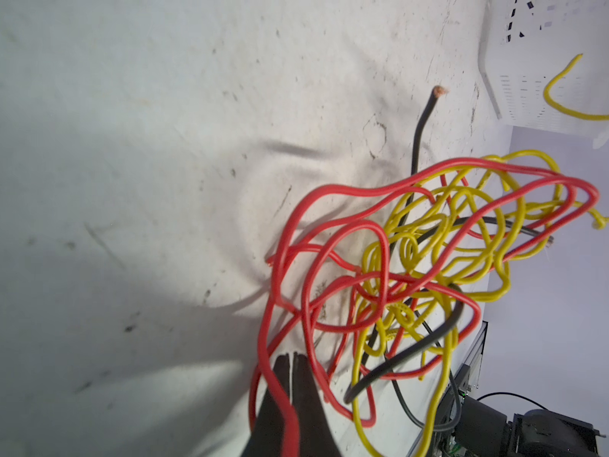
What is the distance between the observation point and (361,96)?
0.120 metres

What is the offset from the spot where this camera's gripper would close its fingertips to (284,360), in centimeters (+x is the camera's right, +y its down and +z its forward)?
(-0.2, -0.3, 0.4)

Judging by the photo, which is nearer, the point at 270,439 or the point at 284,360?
the point at 270,439

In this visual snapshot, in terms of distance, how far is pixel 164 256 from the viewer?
0.065 meters

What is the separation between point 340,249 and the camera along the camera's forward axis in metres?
0.125

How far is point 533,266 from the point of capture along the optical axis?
0.576m

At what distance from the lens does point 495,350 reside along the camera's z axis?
0.632 metres

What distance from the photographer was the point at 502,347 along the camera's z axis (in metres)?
0.623

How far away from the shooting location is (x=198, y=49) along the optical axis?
2.48 inches

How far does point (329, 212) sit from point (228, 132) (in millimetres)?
56

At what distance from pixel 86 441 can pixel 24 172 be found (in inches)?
2.28

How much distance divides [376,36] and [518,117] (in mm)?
353

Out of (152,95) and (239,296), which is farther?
(239,296)

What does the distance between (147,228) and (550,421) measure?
0.506 meters

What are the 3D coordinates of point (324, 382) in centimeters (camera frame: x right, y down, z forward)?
(0.8, 5.9, 10.7)

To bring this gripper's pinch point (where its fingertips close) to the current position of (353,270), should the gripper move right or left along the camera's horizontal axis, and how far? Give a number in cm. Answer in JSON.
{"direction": "right", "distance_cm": 2.9}

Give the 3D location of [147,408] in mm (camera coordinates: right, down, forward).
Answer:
(-43, 46, 68)

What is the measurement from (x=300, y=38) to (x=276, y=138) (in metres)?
0.033

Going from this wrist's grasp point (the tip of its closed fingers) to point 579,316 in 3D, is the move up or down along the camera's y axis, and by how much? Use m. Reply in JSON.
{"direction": "down", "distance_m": 0.112}

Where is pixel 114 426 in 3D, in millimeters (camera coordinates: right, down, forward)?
(-48, 46, 62)

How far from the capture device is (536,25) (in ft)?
0.741

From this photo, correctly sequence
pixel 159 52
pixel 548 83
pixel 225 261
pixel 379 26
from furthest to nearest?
pixel 548 83, pixel 379 26, pixel 225 261, pixel 159 52

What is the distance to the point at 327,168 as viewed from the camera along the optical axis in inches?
4.25

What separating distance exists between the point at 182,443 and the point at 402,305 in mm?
102

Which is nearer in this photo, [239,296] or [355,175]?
[239,296]

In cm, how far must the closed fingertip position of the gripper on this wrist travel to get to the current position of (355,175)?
8.5

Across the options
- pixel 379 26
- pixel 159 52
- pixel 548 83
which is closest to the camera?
pixel 159 52
